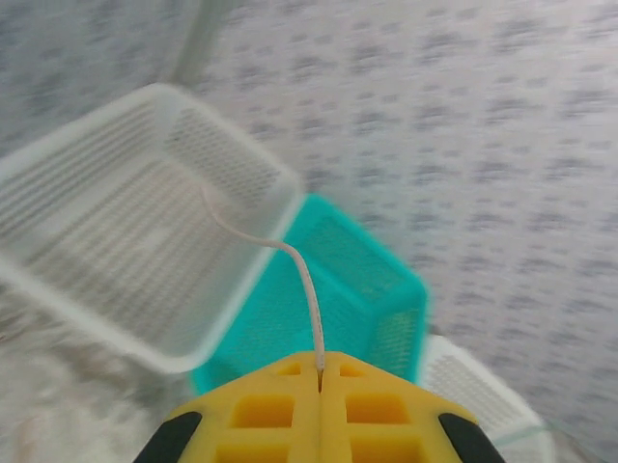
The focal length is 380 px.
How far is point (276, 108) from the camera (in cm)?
56.9
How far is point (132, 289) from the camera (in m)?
0.452
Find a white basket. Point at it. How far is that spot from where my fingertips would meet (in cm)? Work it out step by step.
Where the fingertips would meet: pixel (319, 374), depth ≈ 9.3 cm
White basket: pixel (110, 238), depth ≈ 47.2 cm
Ahead = object depth − fingertip depth = 47.2 − 9.3 = 37.9 cm
Right of the fingertips ≈ -25.6 cm
Down from the fingertips ≈ -2.7 cm
Straight-line distance = √(ahead² + right² + down²) = √(37.9² + (-25.6)² + (-2.7)²) = 45.8 cm
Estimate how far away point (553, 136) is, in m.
0.475
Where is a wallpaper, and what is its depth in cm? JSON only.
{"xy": [454, 121], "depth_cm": 50.2}
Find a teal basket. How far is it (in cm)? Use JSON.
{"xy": [374, 303], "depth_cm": 65.1}
